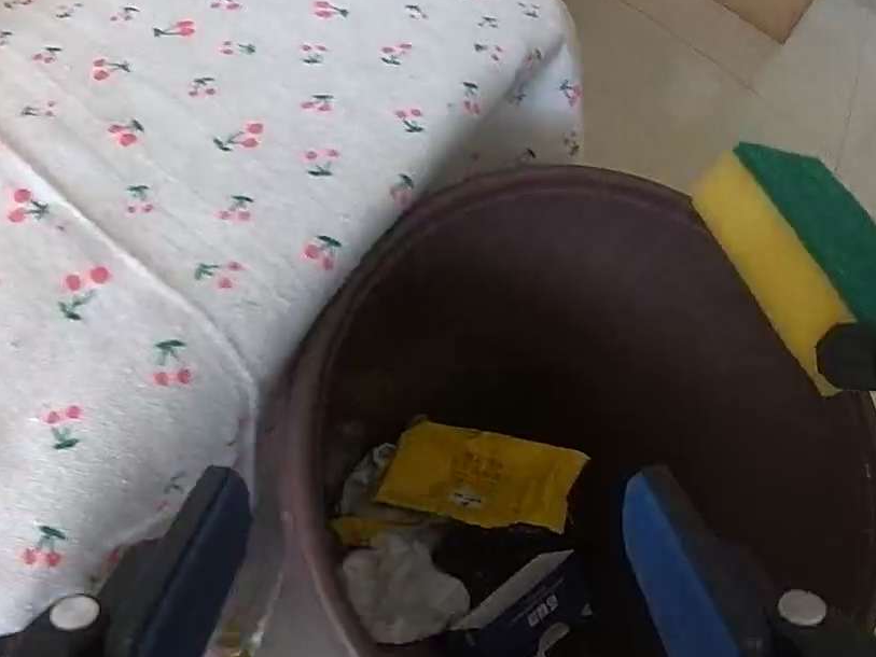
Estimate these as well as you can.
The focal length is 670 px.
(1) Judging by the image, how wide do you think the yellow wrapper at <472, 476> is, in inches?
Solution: That'd be about 2.4in.
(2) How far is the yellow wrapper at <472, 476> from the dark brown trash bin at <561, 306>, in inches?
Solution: My estimate is 5.0in.
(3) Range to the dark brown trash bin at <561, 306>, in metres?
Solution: I'd say 0.353m.
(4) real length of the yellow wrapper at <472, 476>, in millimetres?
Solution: It's 112mm long.
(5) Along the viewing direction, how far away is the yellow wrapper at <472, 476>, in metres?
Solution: I'd estimate 0.406m.
